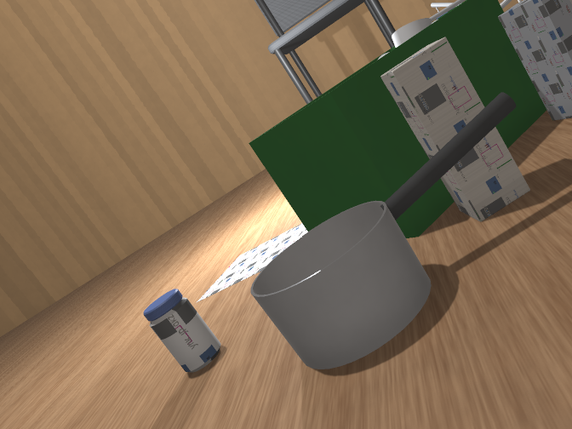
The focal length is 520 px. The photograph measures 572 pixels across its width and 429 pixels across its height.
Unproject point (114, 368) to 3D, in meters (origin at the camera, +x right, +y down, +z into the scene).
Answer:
(-0.333, 0.300, 1.047)

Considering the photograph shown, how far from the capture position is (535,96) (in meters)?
0.83

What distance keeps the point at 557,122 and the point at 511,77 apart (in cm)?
10.9

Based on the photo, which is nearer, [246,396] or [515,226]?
[515,226]

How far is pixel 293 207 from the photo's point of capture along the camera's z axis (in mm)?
891

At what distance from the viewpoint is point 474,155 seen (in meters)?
0.58

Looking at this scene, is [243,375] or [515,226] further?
[243,375]

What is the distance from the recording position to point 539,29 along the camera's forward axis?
0.68 m

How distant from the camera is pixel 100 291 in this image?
261.4 centimetres

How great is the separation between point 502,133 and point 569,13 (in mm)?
188

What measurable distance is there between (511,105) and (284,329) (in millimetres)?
324

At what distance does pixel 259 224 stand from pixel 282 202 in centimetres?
15.2

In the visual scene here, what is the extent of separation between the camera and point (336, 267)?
1.548ft

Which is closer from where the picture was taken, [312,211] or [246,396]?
[246,396]

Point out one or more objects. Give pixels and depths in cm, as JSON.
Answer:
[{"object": "jar", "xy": [182, 331], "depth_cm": 72.3}, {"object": "pot", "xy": [364, 276], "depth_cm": 47.8}, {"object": "box", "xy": [558, 58], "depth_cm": 68.0}]

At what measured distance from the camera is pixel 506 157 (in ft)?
1.92

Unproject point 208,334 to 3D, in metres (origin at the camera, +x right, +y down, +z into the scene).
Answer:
(-0.108, 0.168, 0.747)

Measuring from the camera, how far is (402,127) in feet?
2.26
